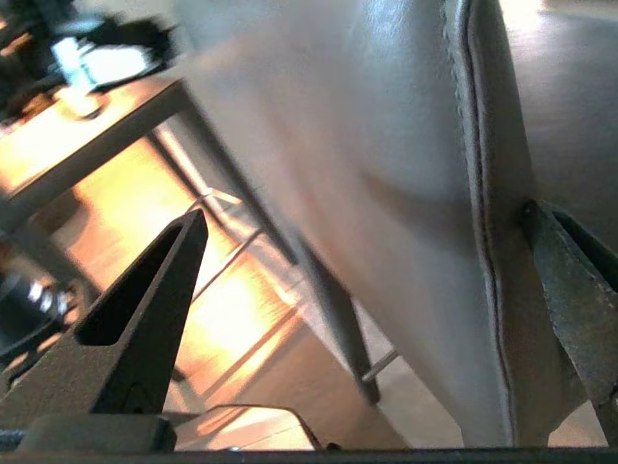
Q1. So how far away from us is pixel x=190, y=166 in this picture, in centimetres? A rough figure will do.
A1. 131 centimetres

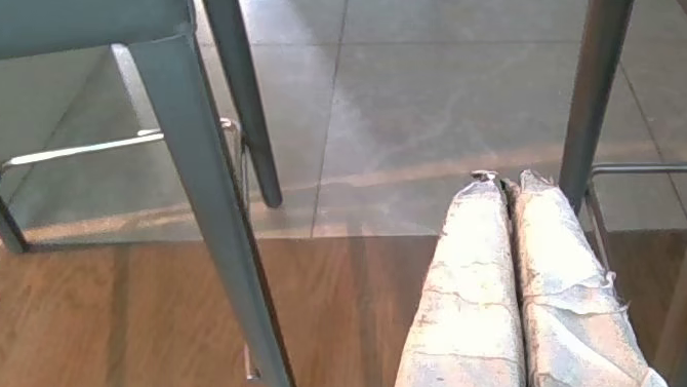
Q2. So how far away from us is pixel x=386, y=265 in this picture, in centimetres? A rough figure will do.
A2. 99 centimetres

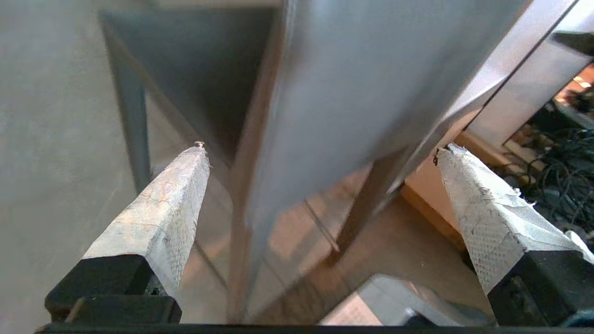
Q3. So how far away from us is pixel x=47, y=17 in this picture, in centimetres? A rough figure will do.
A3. 134 centimetres

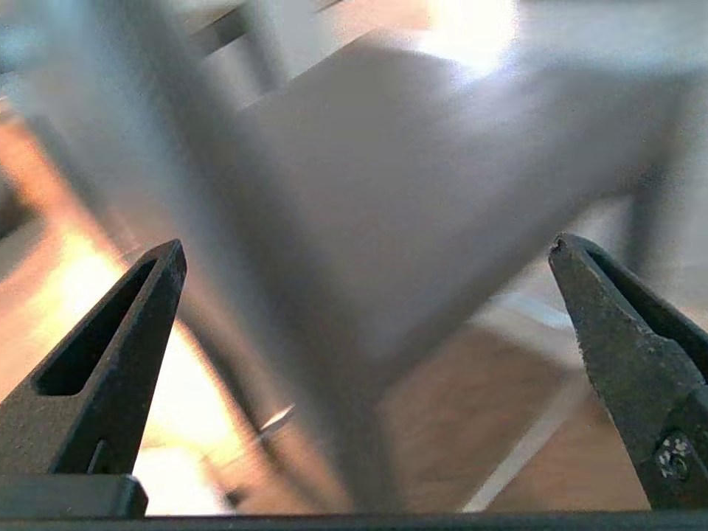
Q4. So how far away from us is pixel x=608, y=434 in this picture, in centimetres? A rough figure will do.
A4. 72 centimetres

